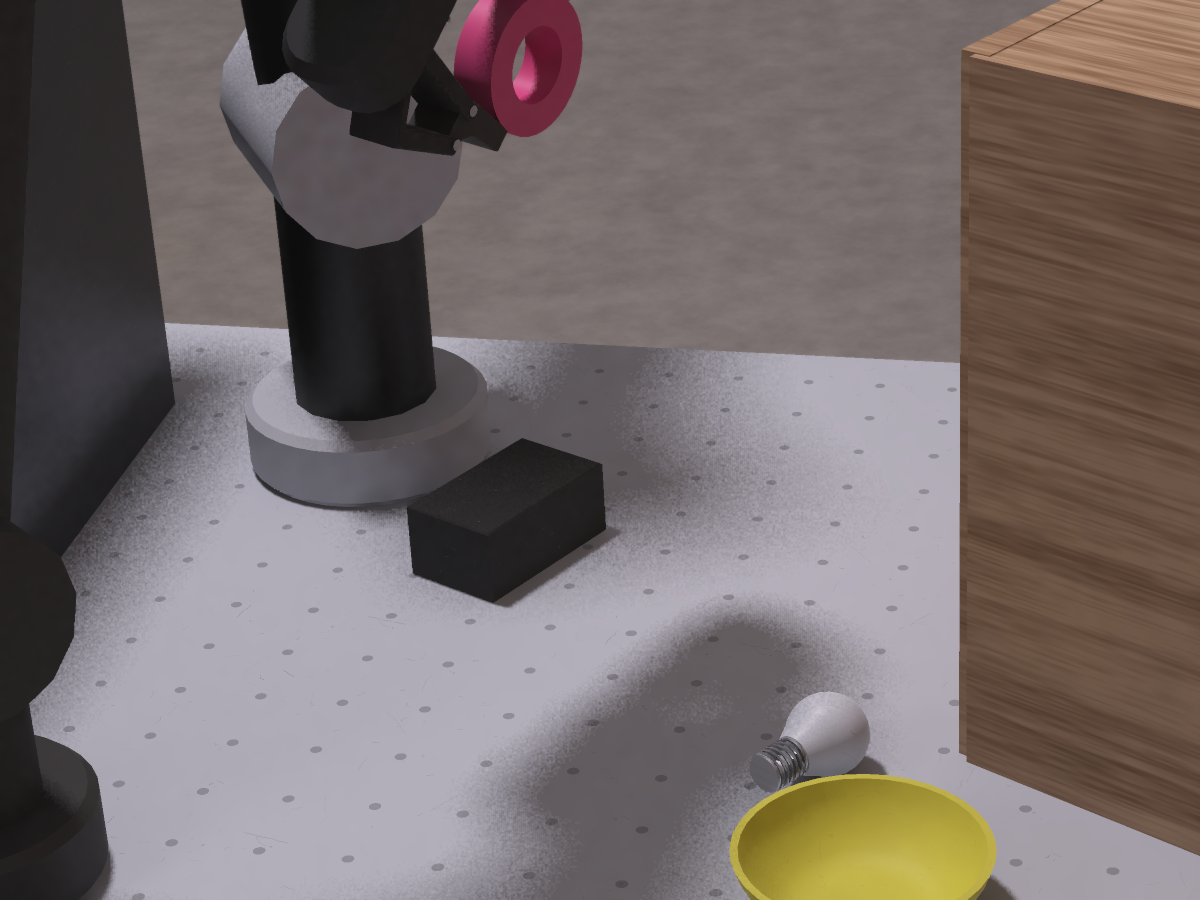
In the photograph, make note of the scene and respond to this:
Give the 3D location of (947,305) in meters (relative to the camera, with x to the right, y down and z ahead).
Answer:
(0.393, -0.163, 3.348)

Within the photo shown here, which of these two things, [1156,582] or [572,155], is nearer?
[1156,582]

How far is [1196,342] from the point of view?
1025 millimetres

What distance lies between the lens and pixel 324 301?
1.38 meters

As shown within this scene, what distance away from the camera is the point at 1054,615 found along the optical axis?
1.12 meters

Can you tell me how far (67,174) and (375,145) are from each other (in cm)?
14.7

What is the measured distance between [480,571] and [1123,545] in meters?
0.33

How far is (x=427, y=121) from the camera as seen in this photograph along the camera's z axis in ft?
3.79

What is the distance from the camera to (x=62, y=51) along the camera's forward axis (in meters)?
1.34

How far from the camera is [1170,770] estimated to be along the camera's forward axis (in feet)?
3.64

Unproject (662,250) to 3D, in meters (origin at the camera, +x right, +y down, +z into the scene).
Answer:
(0.075, -0.238, 3.529)

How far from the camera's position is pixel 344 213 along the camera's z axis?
1.33 metres

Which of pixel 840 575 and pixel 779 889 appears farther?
pixel 840 575

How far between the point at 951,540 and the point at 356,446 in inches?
11.00

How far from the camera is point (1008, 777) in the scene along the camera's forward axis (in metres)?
1.17

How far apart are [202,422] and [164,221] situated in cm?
224.6

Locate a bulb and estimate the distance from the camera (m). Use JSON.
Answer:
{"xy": [814, 742], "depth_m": 1.154}

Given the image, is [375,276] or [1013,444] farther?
[375,276]
